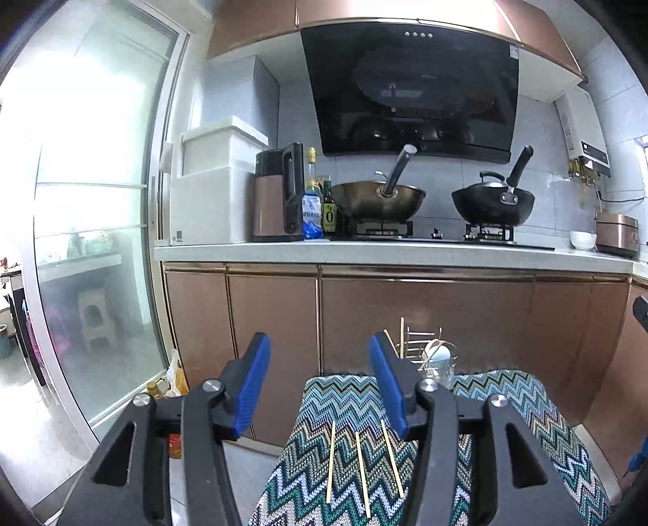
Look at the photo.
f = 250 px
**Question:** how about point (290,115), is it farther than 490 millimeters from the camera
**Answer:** Yes.

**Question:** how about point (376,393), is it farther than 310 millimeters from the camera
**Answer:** Yes.

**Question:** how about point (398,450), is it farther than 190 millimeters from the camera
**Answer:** Yes.

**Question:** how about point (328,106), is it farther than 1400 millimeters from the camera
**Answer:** No.

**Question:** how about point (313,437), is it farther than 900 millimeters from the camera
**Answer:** No.

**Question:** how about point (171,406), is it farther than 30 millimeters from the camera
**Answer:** Yes.

